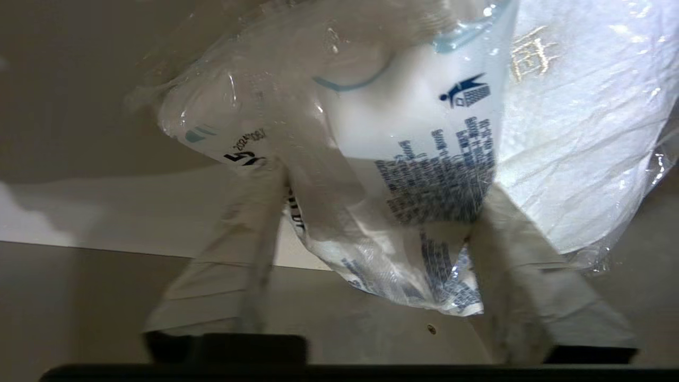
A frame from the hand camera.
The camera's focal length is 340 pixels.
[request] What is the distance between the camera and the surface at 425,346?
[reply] Approximately 238 millimeters.
